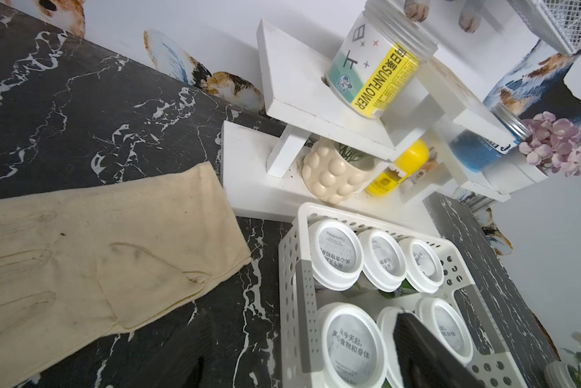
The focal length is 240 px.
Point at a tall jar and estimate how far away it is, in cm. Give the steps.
Position in the image: (386, 47)
Edges: (347, 35), (406, 83)
Span in pixels = sqrt((406 - 347)**2 + (83 - 35)**2) = 76 px
Actual span ~ 7.6 cm
Depth = focal length * actual span / span in pixels = 240 * 7.6 / 76 = 24.0 cm
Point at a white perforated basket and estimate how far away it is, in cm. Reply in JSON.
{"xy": [494, 368], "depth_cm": 32.7}
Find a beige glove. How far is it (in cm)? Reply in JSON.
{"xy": [86, 261], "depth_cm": 19.0}
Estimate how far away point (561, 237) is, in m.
0.605
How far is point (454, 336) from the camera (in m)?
0.255
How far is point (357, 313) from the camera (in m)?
0.234
